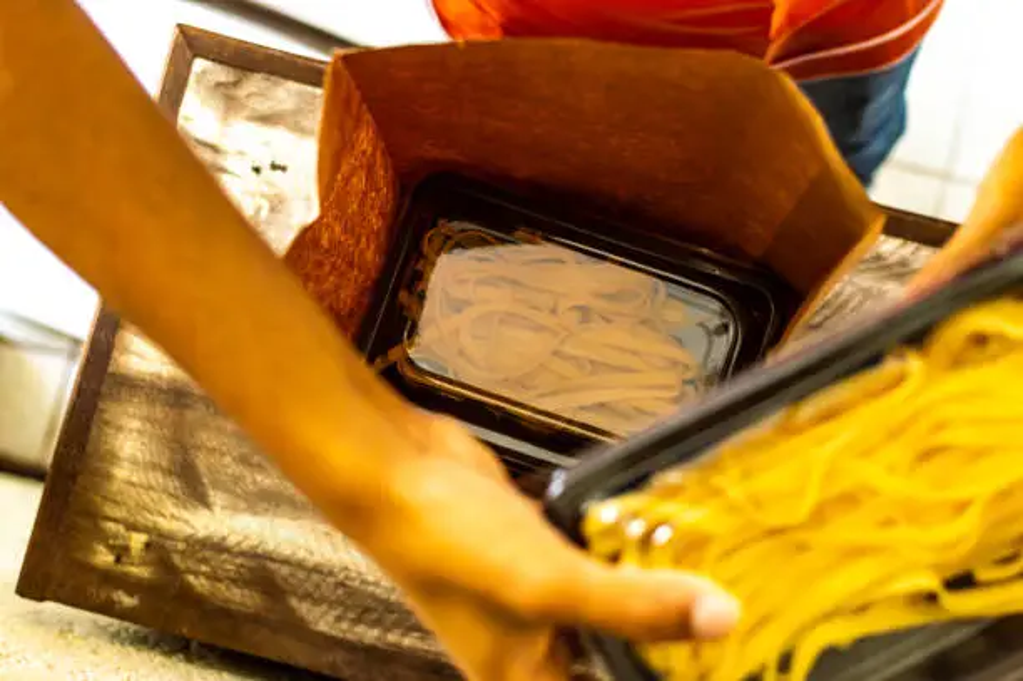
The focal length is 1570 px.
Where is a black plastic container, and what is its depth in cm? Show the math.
Pixel: (587, 246)
Opposite edges: (376, 303), (794, 310)
Apparent size = sqrt((794 - 376)**2 + (310 - 303)**2) = 418 px
Real size ~ 22.3 cm
Distance = focal length * real size / apparent size = 1570 * 22.3 / 418 = 83.8 cm
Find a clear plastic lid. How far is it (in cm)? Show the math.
Pixel: (562, 328)
Opposite edges: (405, 295), (726, 365)
Apparent size = sqrt((726 - 405)**2 + (365 - 295)**2) = 329 px
Real size ~ 17.4 cm
Distance = focal length * real size / apparent size = 1570 * 17.4 / 329 = 83.0 cm
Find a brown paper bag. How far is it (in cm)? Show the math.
Pixel: (584, 156)
Opposite edges: (323, 141), (849, 171)
Apparent size = sqrt((849 - 323)**2 + (171 - 141)**2) = 527 px
Real size ~ 25.8 cm
Distance = focal length * real size / apparent size = 1570 * 25.8 / 527 = 76.9 cm
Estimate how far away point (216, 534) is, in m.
0.785
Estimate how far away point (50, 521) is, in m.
0.792
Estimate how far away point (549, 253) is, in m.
0.846
